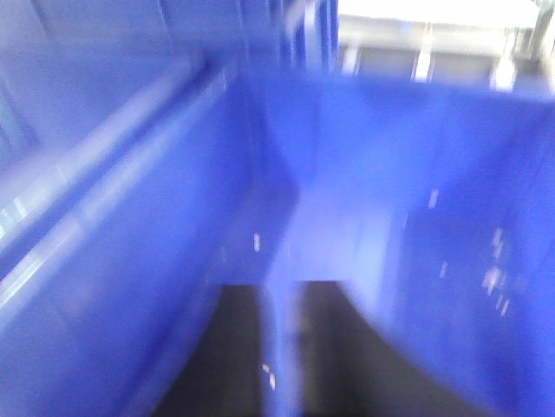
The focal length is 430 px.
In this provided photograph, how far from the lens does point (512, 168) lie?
44.4 cm

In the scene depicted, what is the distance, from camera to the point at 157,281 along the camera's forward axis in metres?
0.367

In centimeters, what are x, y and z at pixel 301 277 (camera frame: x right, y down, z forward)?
(2.7, 8.8, 45.1)

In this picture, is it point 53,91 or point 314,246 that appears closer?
point 314,246

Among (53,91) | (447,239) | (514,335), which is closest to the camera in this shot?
(514,335)

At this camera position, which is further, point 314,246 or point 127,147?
point 314,246

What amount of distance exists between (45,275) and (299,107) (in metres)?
0.312

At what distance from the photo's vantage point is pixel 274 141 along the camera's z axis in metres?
0.514

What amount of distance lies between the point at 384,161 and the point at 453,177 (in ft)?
0.247

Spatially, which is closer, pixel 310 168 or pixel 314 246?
pixel 314 246

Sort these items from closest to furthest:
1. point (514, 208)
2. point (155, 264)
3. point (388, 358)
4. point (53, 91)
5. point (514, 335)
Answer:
point (388, 358)
point (155, 264)
point (514, 335)
point (514, 208)
point (53, 91)

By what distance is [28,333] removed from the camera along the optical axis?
245 millimetres

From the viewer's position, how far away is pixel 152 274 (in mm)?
357

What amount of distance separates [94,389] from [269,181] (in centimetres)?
31.5

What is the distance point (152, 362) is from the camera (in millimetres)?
379

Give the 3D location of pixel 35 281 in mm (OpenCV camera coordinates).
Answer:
(-138, 51, 251)

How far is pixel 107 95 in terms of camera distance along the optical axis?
50.7cm

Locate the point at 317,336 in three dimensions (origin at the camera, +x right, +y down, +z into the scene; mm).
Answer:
(9, 29, 87)

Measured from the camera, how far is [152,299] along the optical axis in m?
0.363

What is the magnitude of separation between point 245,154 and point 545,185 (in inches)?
12.20

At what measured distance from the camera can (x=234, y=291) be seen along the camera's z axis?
0.105 metres

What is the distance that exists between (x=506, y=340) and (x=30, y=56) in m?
0.616

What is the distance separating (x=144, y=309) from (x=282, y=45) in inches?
12.40
